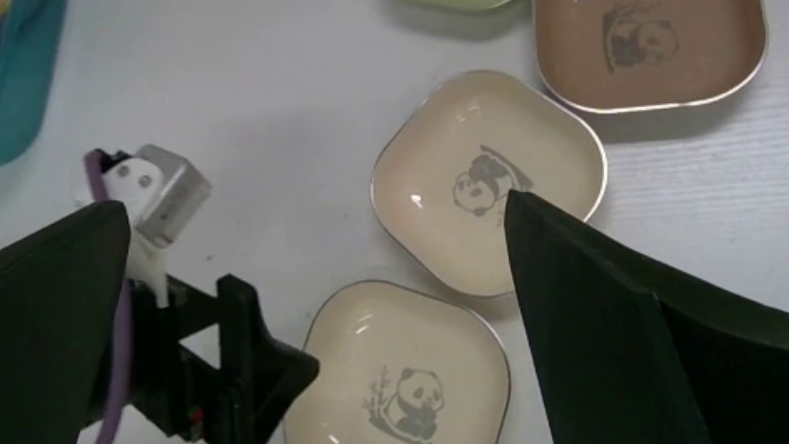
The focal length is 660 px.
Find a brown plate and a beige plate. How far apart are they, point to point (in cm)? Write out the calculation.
Brown plate: pixel (648, 10), depth ≈ 47.6 cm
Beige plate: pixel (486, 137), depth ≈ 49.3 cm
Gap in the image plane ≈ 14.7 cm
Depth gap = 49.3 − 47.6 = 1.7 cm
Total distance = √(gap in the image plane² + depth gap²) = √(14.7² + 1.7²) = 14.8 cm
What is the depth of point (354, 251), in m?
0.505
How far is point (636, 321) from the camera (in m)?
0.084
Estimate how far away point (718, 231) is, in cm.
41.2
